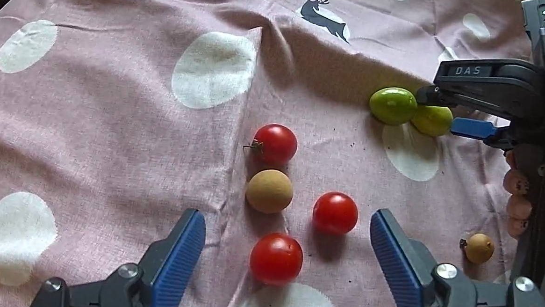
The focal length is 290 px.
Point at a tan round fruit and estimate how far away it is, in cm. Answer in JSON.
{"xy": [268, 189], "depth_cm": 16.5}
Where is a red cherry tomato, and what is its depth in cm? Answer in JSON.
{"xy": [276, 257], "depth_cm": 14.0}
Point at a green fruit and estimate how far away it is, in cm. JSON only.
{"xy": [393, 105], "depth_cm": 23.5}
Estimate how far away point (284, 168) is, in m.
0.20
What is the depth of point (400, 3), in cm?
38.6
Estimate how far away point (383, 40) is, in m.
0.33
